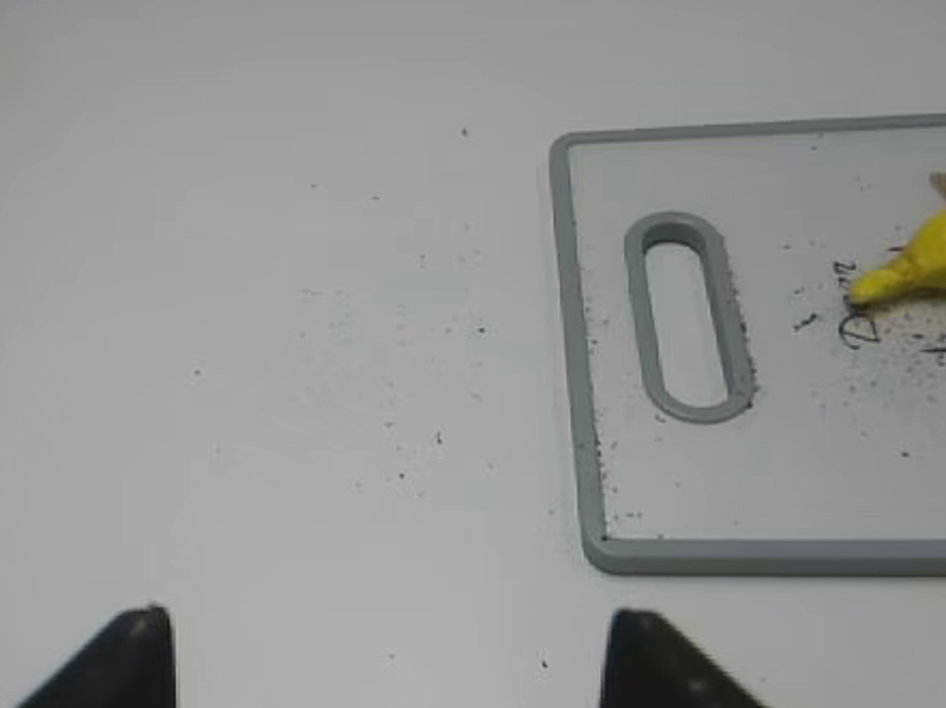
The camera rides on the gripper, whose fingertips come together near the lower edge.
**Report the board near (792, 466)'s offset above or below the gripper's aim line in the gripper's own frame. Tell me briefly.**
The gripper should go 7.7 cm down.

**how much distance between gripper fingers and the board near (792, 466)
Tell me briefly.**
roughly 29.5 cm

